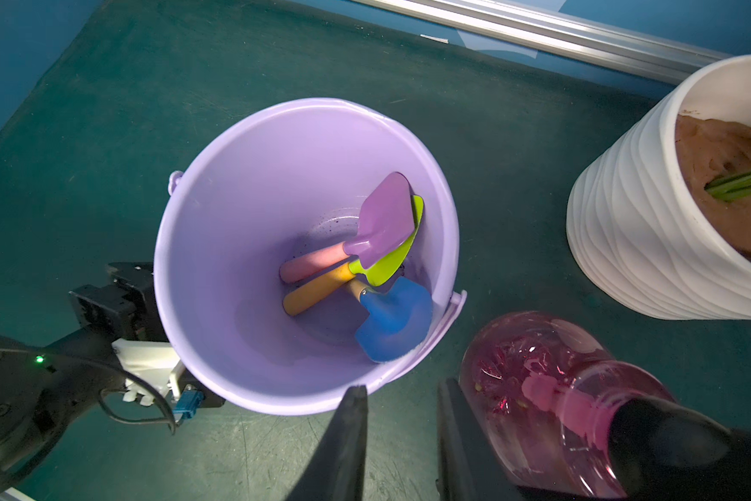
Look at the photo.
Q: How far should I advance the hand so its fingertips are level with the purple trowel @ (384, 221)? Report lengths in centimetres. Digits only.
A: 17.3
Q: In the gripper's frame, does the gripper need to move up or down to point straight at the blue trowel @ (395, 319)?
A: down
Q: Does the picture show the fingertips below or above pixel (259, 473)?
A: Above
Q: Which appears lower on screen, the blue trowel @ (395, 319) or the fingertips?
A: The fingertips
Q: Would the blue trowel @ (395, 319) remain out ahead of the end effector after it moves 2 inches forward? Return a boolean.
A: True
